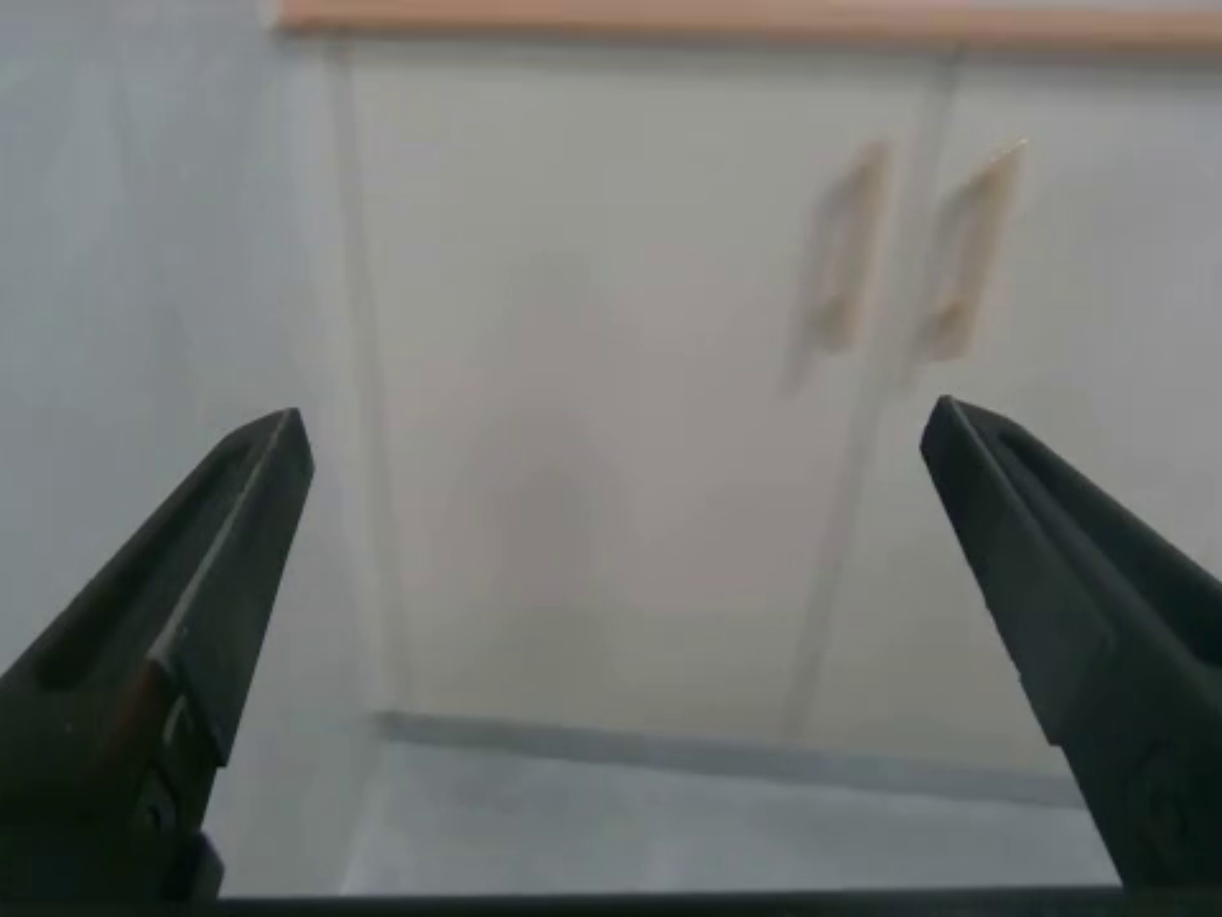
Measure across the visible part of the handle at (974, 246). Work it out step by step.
Actual span ≈ 13.7 cm
Opposite edges: (947, 354), (997, 156)
Span in the image = √((997 − 947)² + (354 − 156)²) = 204 px
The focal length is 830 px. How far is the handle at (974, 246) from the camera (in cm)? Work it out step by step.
Depth = focal length × actual span / span in the image = 830 × 13.7 / 204 = 55.7 cm
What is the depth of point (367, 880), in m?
0.818
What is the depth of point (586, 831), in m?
0.869
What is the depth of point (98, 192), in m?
0.400
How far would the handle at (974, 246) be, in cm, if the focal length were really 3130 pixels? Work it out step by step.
Depth = focal length × actual span / span in the image = 3130 × 13.7 / 204 = 210.2 cm
